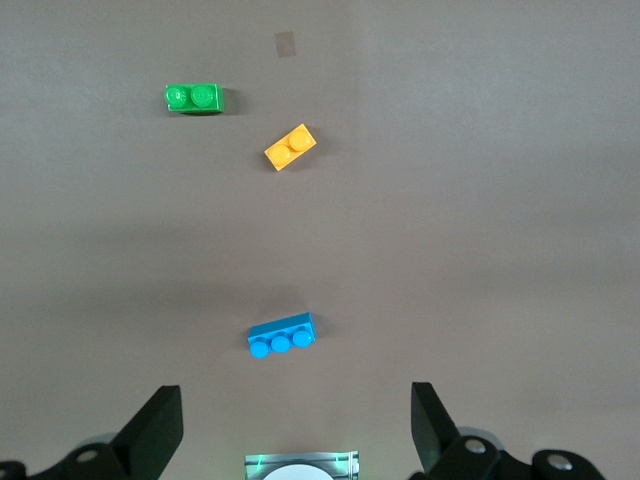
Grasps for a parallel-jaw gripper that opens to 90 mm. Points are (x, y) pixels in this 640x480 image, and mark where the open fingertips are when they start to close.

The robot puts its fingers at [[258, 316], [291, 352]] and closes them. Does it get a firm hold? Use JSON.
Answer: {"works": true}

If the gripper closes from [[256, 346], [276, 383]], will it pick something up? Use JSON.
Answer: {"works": false, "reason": "finger_hits_object"}

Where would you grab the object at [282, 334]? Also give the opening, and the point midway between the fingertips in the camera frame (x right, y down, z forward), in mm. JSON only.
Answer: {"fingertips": [[267, 314], [286, 353]], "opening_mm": 70, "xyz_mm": [-69, 135, 580]}

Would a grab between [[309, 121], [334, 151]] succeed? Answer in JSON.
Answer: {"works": false, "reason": "slips"}

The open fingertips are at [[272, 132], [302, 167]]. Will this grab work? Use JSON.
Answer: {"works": true}

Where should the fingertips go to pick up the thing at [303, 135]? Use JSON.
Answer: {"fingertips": [[279, 131], [302, 163]]}

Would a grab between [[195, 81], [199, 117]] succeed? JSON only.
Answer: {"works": true}

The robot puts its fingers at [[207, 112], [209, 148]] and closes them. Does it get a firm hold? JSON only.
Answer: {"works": false, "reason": "finger_hits_object"}

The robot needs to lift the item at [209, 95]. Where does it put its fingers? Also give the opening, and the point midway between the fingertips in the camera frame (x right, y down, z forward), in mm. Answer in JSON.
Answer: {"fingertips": [[195, 78], [199, 120]], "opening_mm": 50, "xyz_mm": [-160, -185, 493]}

